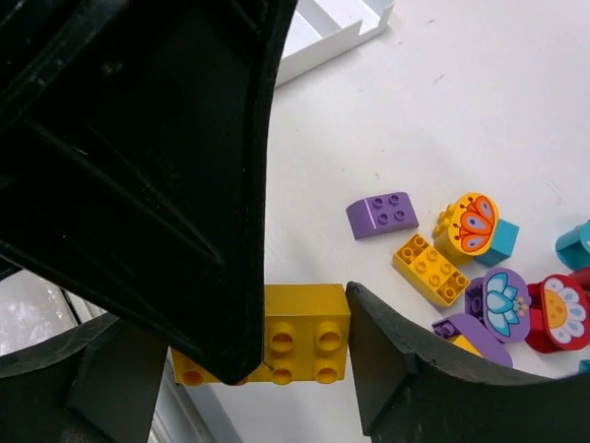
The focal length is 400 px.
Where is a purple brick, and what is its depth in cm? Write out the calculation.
Location: (383, 213)
Edge pixels: (349, 221), (412, 208)
Size in pixels = sqrt((412 - 349)^2 + (221 - 208)^2) = 64 px
True size: about 5.8 cm
Distance from the camera = focal length * true size / size in pixels = 400 * 5.8 / 64 = 36.2 cm
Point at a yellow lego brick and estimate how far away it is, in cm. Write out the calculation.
Location: (438, 279)
Edge pixels: (404, 246), (455, 298)
Size in pixels = sqrt((455 - 404)^2 + (298 - 246)^2) = 73 px
True size: about 6.0 cm
Distance from the camera = focal length * true size / size in pixels = 400 * 6.0 / 73 = 32.9 cm
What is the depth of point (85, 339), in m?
0.09
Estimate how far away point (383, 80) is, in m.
0.44
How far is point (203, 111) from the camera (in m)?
0.08
